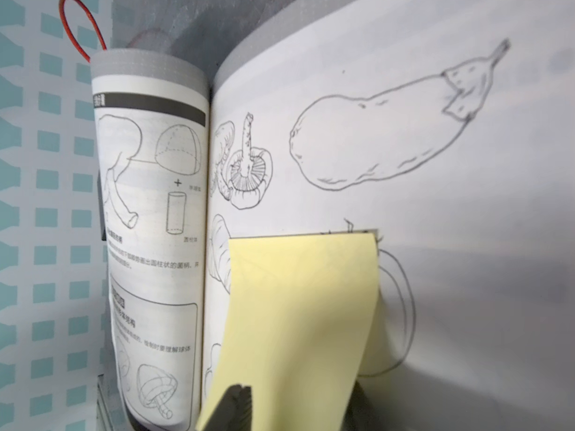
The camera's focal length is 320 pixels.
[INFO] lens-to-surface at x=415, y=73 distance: 8.2 centimetres
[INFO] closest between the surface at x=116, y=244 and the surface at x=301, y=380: the surface at x=301, y=380
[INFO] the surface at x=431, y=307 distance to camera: 7.5 centimetres
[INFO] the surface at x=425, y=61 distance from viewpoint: 8.0 centimetres
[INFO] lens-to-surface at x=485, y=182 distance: 6.7 centimetres
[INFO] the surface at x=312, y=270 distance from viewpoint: 10.1 centimetres
